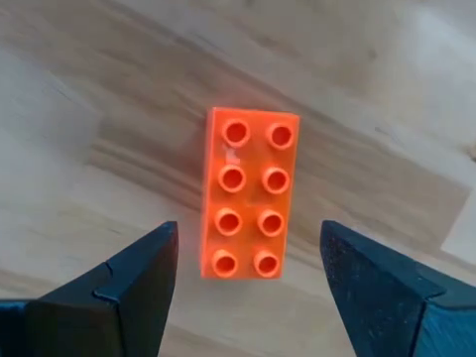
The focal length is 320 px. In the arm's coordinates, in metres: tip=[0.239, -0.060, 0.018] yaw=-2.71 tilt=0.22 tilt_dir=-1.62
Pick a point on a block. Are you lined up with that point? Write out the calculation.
Block: at (252, 135)
Spot straight below the gripper: (248, 225)
Gap right in the image ≈ 0.001 m
Gap up in the image ≈ 0.033 m
Image right, in the arm's axes = (cos(yaw), sin(yaw)) = (cos(-2.71), sin(-2.71)) = (-0.908, -0.418)
Image up, in the arm's axes = (-sin(yaw), cos(yaw)) = (0.418, -0.908)
Move = gap right × image right + gap up × image up = 0.001 × (-0.908, -0.418) + 0.033 × (0.418, -0.908) = (0.013, -0.030) m
Target = tip + move = (0.239, -0.060) + (0.013, -0.030) = (0.252, -0.090) m
Distance to move = √(0.013² + (-0.030)²) = 0.033 m
Lined up (within 0.02 m)? 0.033 ≥ 0.02, so no
